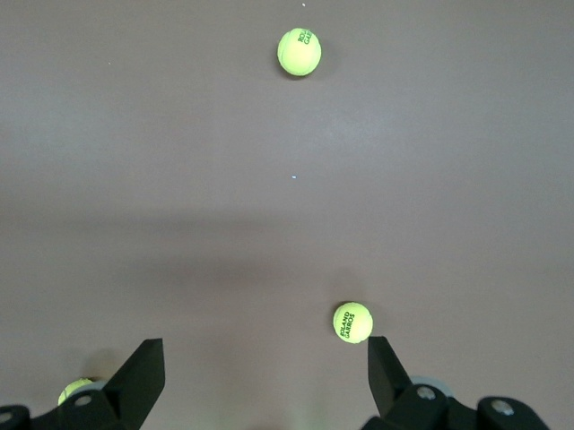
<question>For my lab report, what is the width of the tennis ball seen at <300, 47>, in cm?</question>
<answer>Roughly 7 cm.</answer>
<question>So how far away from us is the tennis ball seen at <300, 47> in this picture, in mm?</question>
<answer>Somewhere near 516 mm.</answer>
